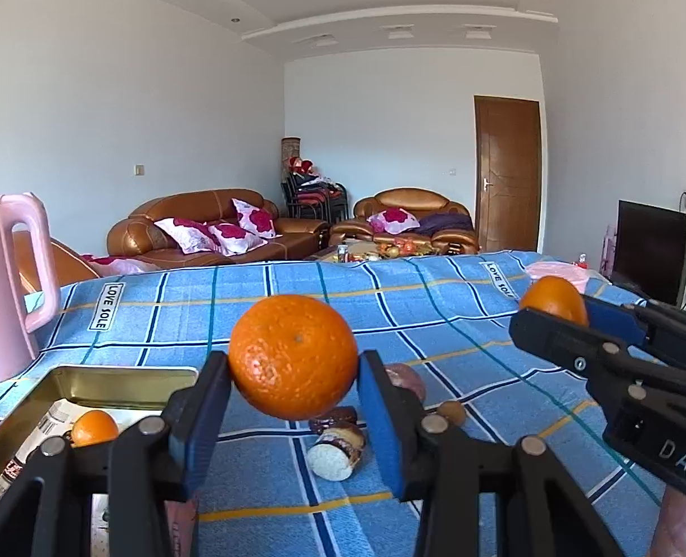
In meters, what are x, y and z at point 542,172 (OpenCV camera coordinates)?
(2.574, -1.296, 3.674)

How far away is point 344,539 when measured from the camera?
15.9 cm

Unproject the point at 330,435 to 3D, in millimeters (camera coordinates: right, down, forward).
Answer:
(-6, 105, 214)

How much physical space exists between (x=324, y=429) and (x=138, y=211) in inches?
106.80

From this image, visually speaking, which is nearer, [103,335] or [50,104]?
[103,335]

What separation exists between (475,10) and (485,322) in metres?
3.765

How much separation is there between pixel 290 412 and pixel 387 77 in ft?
15.362

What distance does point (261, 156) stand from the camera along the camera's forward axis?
4.005m

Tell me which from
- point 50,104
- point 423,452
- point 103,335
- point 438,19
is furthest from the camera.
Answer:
point 438,19

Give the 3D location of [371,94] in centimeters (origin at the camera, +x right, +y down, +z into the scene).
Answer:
(44.6, -239.0, 403.0)

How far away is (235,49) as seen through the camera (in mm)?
3233

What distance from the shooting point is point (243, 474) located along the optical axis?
204 mm

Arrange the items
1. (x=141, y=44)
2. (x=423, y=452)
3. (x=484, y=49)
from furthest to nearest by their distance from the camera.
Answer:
(x=484, y=49) → (x=141, y=44) → (x=423, y=452)

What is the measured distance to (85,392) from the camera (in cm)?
24.0

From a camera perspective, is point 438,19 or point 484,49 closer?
point 438,19

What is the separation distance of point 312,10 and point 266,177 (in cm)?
217.4

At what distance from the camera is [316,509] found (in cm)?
18.1

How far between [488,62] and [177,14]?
3677mm

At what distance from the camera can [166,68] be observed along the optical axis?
2.410m

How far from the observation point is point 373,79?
397.1 cm

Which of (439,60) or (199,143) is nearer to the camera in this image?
(199,143)

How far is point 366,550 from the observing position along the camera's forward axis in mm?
149

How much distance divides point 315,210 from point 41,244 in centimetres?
381.1
